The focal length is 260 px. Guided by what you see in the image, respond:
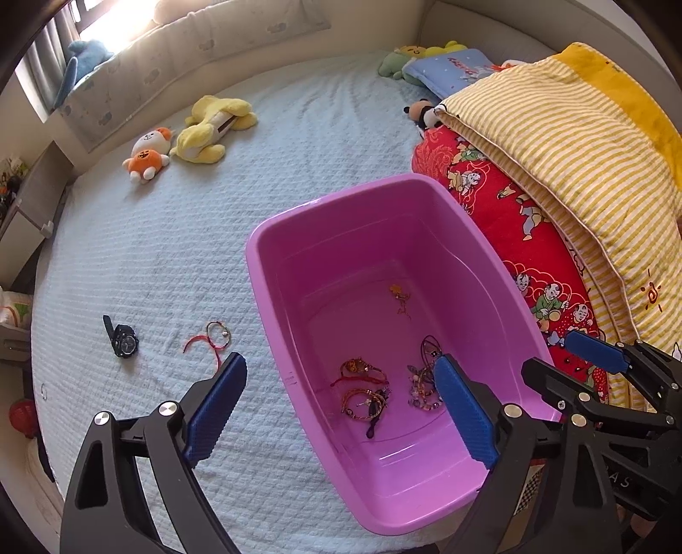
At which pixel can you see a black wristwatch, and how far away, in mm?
[122,341], 366 mm

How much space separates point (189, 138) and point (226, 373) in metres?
0.665

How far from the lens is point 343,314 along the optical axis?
42.4cm

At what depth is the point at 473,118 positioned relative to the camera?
0.278 m

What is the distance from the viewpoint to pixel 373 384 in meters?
0.379

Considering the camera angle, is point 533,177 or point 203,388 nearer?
point 203,388

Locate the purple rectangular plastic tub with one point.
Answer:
(272, 272)

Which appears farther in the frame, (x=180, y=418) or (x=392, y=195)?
(x=392, y=195)

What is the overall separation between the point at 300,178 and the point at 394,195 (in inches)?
11.77

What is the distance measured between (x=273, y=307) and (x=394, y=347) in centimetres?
23.3

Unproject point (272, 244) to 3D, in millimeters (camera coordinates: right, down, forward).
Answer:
(-78, -46, 286)

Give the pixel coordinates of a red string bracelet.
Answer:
(211, 341)

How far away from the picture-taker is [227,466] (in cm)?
32.5

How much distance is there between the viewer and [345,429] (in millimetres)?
347

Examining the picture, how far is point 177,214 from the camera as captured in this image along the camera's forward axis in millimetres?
516

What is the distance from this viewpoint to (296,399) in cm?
20.7

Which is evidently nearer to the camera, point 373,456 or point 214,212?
point 373,456

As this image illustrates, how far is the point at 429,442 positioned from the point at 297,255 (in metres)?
0.345

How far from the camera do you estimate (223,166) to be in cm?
56.5

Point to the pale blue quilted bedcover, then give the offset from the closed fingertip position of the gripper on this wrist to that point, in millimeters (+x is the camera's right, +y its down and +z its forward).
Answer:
(170, 256), offset (-368, -97, 343)

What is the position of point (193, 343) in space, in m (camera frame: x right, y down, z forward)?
(-0.264, 0.104, 0.404)
